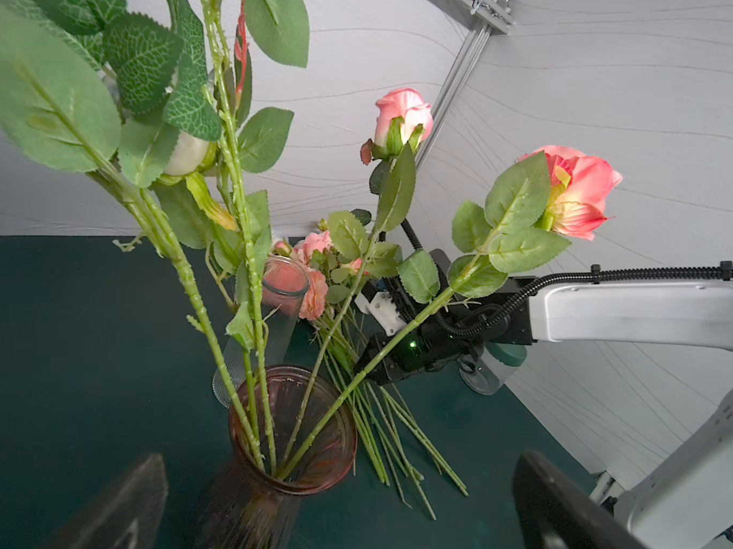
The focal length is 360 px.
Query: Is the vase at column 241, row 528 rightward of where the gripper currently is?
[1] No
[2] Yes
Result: 1
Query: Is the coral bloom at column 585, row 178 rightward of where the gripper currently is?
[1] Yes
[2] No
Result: 1
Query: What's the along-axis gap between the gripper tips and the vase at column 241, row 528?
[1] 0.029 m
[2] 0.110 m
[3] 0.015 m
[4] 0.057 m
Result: 2
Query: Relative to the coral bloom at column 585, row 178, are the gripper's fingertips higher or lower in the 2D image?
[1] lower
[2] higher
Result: 1
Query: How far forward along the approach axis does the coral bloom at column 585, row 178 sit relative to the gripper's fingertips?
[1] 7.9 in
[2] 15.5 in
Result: 1
